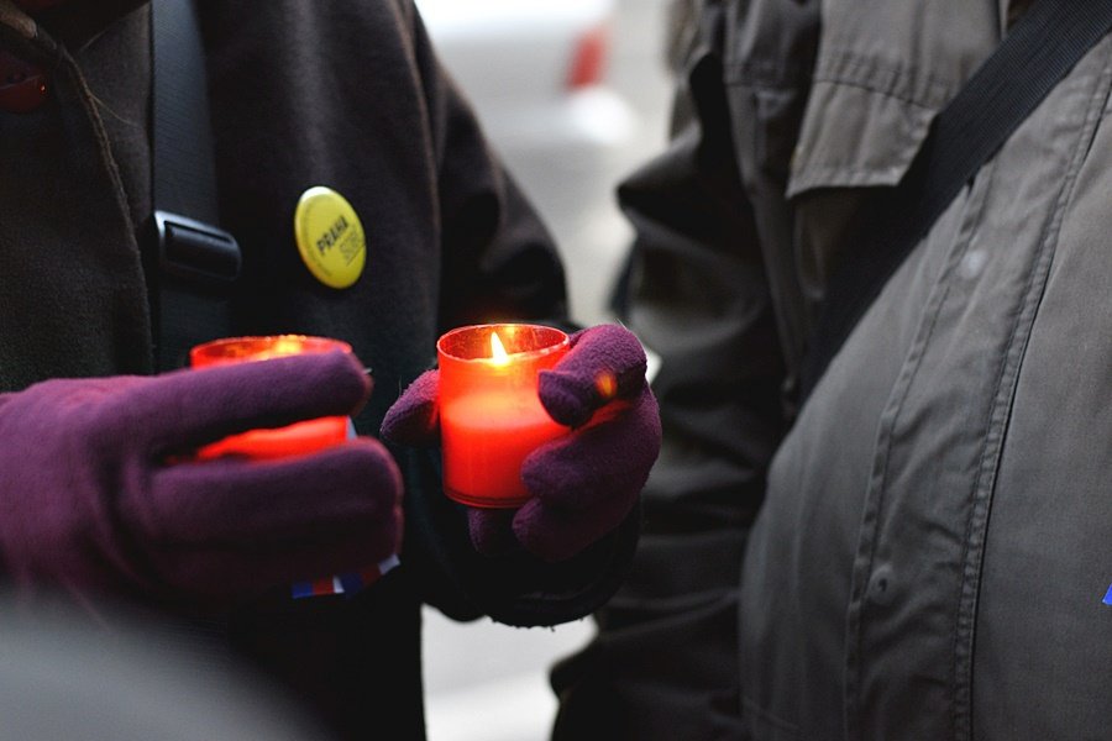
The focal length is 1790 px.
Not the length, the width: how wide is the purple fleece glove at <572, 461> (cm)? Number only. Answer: 8.6
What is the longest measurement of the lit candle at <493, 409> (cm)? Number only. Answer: 7.2
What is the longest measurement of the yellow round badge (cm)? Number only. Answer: 5.1
